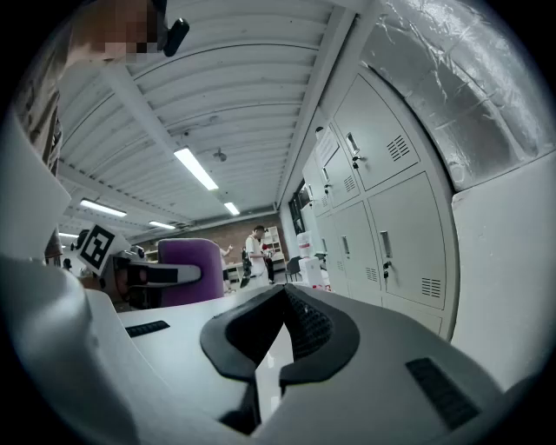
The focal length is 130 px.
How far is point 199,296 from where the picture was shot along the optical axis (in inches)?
5.97

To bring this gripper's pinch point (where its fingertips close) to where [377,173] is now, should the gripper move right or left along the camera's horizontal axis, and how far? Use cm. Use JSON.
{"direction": "right", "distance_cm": 36.0}

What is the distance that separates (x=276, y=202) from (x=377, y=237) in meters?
4.402

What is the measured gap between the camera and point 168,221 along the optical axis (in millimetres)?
3764

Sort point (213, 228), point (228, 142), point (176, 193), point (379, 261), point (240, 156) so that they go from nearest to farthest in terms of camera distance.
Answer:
1. point (379, 261)
2. point (228, 142)
3. point (240, 156)
4. point (176, 193)
5. point (213, 228)

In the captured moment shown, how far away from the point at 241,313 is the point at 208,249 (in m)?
0.156

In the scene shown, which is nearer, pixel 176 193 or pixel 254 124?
pixel 254 124

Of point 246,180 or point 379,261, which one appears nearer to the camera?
point 379,261

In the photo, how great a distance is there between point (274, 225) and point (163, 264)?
4.643m

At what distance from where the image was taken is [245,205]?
4458 millimetres

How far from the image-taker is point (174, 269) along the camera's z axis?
0.142 meters

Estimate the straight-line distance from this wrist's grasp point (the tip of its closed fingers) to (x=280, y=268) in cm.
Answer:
475.3

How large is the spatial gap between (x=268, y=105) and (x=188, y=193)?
105.47 inches

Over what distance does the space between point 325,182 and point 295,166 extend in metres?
2.010

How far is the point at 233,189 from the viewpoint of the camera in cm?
331.5

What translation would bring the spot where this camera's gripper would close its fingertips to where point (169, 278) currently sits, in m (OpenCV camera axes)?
(-0.143, 0.023, 0.028)

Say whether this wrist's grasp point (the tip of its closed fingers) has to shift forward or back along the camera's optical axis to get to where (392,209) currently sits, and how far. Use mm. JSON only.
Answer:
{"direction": "forward", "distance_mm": 278}

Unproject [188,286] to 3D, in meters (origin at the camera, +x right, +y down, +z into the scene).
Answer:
(-0.133, 0.092, 0.150)

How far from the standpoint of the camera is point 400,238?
1.190 feet

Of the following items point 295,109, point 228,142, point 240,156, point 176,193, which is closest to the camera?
point 295,109

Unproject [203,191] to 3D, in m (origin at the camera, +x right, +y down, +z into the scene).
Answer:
(-1.958, -0.726, 2.920)

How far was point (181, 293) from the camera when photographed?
0.141 m

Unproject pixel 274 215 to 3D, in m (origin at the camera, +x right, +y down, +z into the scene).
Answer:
(-0.294, -0.217, 4.796)

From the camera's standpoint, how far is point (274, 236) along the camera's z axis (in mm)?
4622

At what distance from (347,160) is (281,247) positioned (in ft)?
13.870

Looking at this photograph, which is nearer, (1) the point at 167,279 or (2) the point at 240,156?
(1) the point at 167,279

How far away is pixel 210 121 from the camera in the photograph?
130.5 cm
